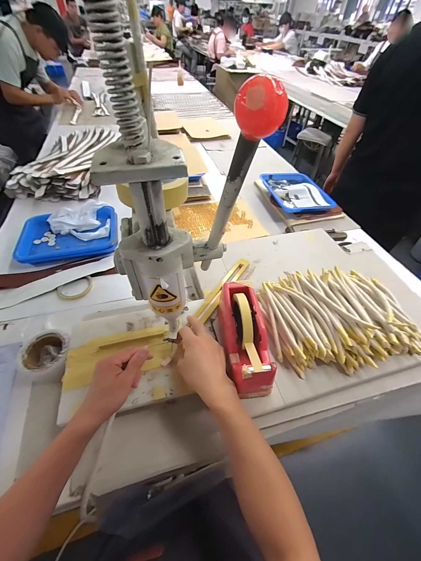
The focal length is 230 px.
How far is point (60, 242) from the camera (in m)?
0.722
